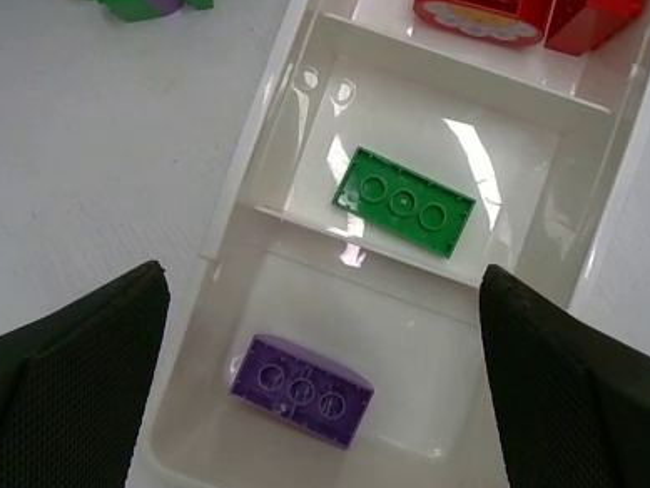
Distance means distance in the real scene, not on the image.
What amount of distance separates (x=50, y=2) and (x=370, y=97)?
0.180m

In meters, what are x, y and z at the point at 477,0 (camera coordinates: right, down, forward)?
(0.070, -0.112, 0.292)

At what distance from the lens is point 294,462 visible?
295 mm

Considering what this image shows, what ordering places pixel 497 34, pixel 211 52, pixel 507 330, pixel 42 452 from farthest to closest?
pixel 211 52
pixel 497 34
pixel 507 330
pixel 42 452

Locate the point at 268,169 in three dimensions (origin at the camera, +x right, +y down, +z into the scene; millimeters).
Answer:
(-24, -32, 280)

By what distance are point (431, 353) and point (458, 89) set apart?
13.3 cm

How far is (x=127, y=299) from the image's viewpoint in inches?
5.05

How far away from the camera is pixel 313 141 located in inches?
13.21

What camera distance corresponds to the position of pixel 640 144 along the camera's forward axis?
0.778 ft

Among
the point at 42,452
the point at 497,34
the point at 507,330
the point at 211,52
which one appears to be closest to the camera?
the point at 42,452

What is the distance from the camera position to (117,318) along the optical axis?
0.405 ft

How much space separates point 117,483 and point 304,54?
0.192 meters

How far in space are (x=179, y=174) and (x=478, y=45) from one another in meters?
0.169

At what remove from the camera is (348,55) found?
0.319 m

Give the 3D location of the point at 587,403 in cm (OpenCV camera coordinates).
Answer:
(3.4, 2.0, 8.4)

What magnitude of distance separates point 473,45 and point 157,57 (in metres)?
0.166

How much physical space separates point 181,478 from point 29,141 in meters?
0.202

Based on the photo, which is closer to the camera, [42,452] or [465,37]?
[42,452]

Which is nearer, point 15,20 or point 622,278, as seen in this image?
point 622,278

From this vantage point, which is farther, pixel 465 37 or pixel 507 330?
pixel 465 37

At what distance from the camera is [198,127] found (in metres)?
0.345

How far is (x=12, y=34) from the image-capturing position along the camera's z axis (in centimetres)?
35.1

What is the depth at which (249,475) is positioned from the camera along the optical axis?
0.271 m
